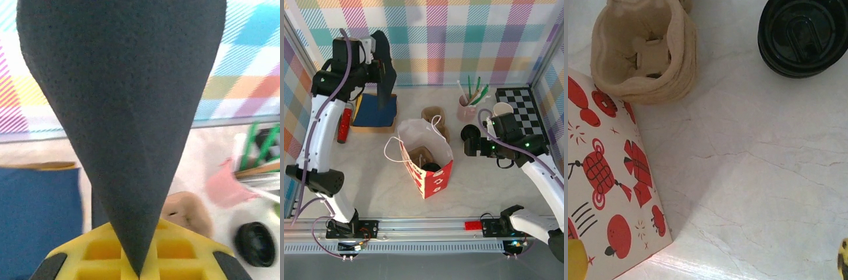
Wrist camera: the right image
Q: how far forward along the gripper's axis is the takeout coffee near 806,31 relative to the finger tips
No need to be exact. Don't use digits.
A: Twenty-three centimetres.
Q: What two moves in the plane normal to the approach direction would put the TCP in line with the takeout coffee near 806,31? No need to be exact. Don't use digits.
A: Ten centimetres to the right / seven centimetres up.
